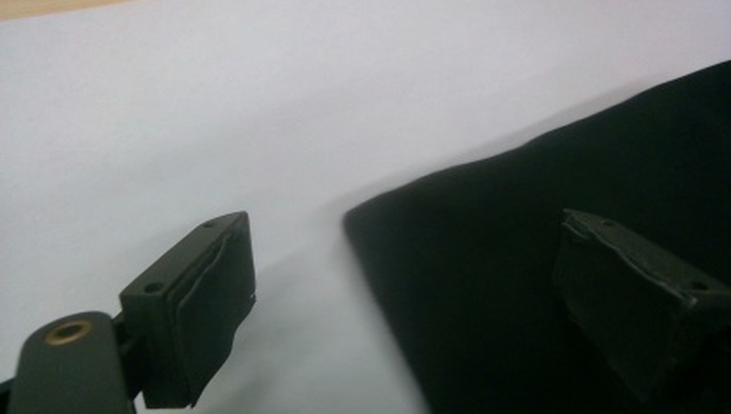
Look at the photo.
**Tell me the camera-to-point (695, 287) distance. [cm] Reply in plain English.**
From where the picture was taken, point (695, 287) is about 6.4cm away.

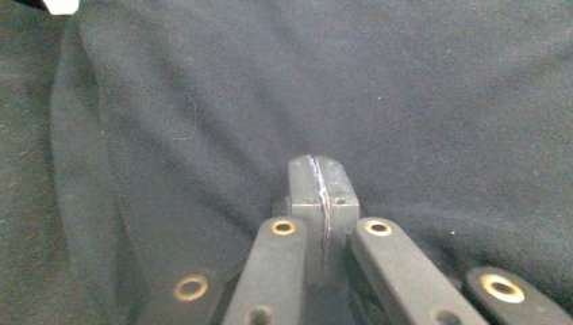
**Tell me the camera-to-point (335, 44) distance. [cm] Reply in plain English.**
From where the picture was taken, point (335, 44) is about 19.5cm away.

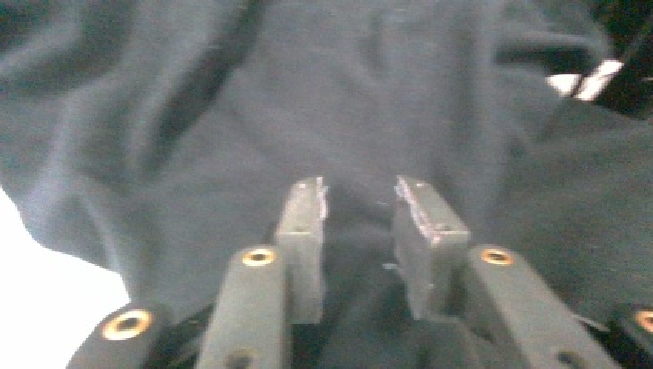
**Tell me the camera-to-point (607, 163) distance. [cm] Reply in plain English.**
From where the picture was taken, point (607, 163) is about 23.7cm away.

